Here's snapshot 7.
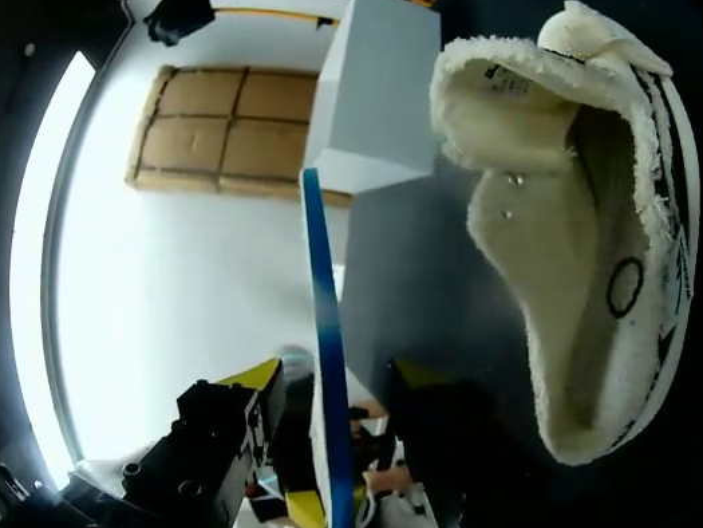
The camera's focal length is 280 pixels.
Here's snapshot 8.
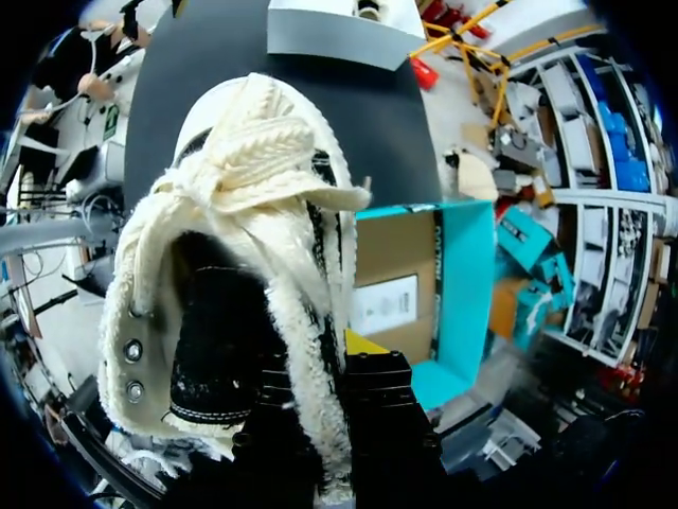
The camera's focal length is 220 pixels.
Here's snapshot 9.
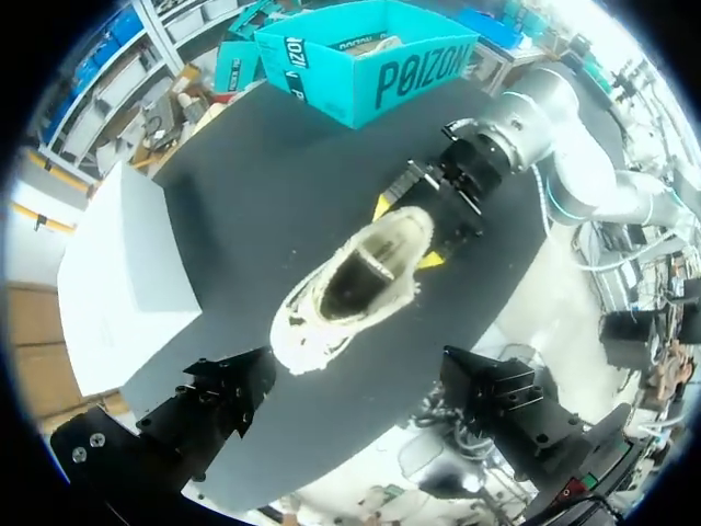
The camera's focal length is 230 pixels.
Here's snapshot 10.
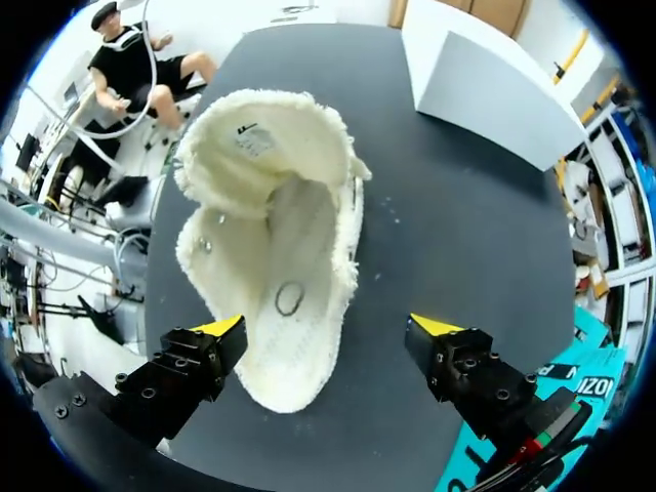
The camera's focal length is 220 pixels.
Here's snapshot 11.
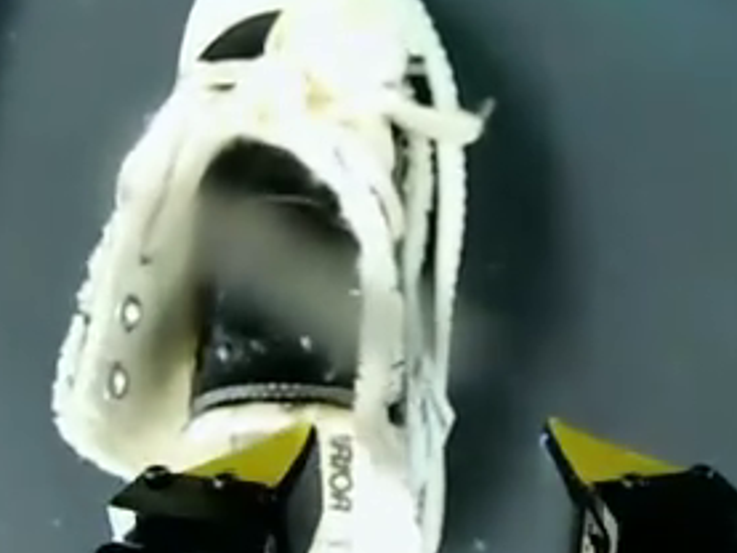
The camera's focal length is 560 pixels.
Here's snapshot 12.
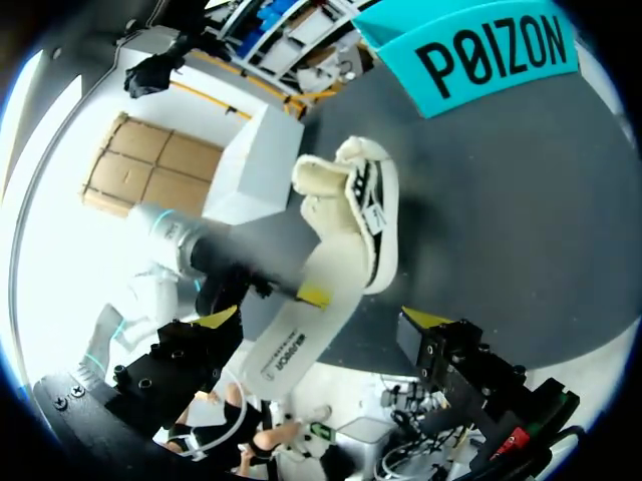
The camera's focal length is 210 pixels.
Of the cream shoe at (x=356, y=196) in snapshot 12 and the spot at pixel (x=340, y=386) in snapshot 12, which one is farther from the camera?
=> That's the spot at pixel (x=340, y=386) in snapshot 12.
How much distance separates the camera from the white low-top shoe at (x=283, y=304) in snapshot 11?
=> Depth: 14.3 cm.
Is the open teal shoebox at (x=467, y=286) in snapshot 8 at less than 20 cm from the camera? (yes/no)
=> no
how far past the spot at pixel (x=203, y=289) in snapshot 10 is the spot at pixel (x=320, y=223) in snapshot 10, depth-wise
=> by 8.8 cm
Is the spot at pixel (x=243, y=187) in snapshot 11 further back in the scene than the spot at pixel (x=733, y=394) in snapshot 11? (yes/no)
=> no
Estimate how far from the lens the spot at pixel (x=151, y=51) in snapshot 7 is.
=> Approximately 120.9 cm.
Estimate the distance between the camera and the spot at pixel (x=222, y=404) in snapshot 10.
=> 16.0 cm.
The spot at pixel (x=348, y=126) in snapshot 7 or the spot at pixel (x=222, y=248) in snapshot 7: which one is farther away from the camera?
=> The spot at pixel (x=222, y=248) in snapshot 7 lies farther out.
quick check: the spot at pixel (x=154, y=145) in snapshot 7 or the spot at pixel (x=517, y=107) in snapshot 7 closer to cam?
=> The spot at pixel (x=517, y=107) in snapshot 7 is closer to the camera.
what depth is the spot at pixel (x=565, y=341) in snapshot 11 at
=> About 20.9 cm.
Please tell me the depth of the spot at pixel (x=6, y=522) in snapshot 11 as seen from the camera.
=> Its depth is about 24.2 cm.
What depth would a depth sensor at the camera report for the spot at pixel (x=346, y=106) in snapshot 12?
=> Roughly 46.7 cm.
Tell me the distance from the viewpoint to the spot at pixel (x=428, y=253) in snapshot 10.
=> Maybe 20.0 cm.
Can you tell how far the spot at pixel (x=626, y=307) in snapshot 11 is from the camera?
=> About 20.5 cm.
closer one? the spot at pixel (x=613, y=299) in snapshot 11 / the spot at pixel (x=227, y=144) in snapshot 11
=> The spot at pixel (x=227, y=144) in snapshot 11, I think.
